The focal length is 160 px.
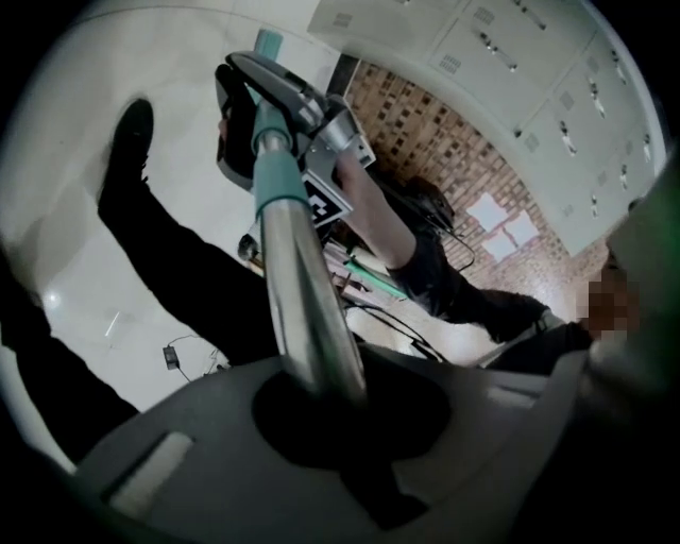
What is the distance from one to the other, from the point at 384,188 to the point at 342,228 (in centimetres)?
68.1

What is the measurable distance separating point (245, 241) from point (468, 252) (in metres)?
1.673

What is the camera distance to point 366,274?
3.586 feet

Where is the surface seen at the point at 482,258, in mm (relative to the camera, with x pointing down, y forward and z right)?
(-111, 1112, 1216)

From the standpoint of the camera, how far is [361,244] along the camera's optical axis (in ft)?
3.283

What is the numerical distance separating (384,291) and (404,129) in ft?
3.997

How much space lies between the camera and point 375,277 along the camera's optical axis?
3.608 feet

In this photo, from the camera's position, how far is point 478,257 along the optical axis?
3.698 ft

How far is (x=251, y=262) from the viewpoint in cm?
106.0

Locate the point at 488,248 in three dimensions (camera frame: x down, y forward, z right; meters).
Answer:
(-0.190, 1.020, 1.185)

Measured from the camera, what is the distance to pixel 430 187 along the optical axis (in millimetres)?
714

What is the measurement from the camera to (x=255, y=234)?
37.30 inches

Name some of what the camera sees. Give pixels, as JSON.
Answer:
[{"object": "pole", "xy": [303, 309]}]

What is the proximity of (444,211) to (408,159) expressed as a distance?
39.5 centimetres

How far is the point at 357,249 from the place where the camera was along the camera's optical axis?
38.40 inches
